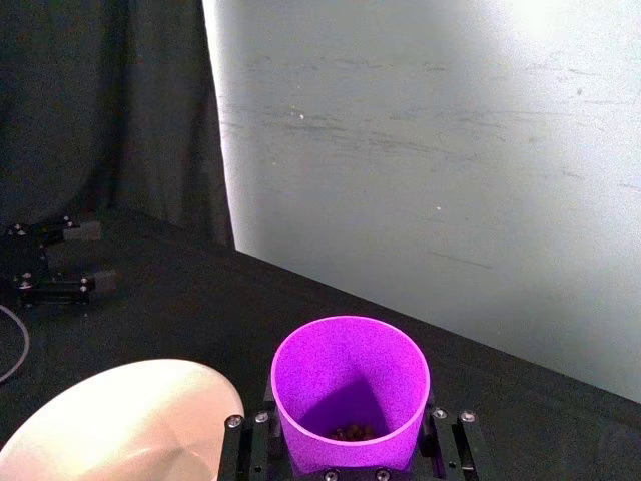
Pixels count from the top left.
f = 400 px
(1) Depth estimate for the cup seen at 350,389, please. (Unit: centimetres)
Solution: 16.8 cm.
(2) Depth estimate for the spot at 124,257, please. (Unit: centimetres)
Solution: 62.6 cm.
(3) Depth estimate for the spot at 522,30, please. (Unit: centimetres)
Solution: 56.2 cm.
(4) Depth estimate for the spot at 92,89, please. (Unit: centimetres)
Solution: 77.7 cm.
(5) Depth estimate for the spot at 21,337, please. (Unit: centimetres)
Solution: 44.1 cm.
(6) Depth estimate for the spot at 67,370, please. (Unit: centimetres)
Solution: 39.7 cm.
